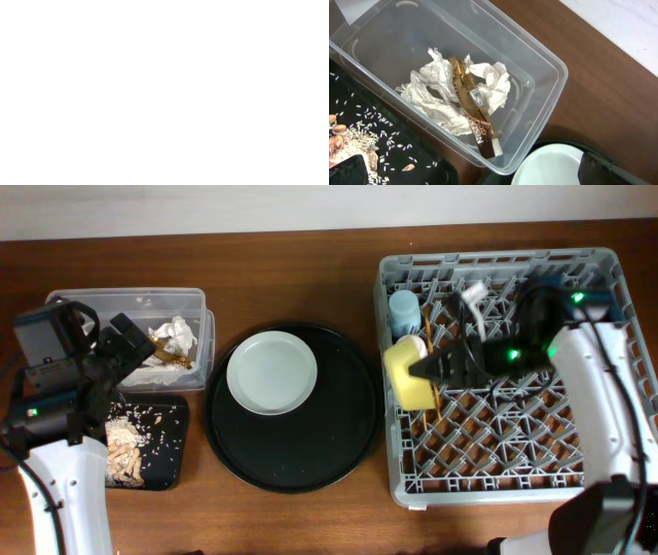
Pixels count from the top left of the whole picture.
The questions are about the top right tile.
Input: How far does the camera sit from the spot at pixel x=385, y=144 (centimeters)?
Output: About 31.4 cm from the camera.
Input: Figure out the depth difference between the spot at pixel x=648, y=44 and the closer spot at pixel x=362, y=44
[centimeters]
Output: About 15.4 cm further away.
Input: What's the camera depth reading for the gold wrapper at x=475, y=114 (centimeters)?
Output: Around 33.3 cm.
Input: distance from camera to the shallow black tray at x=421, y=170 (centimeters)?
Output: Around 32.2 cm.
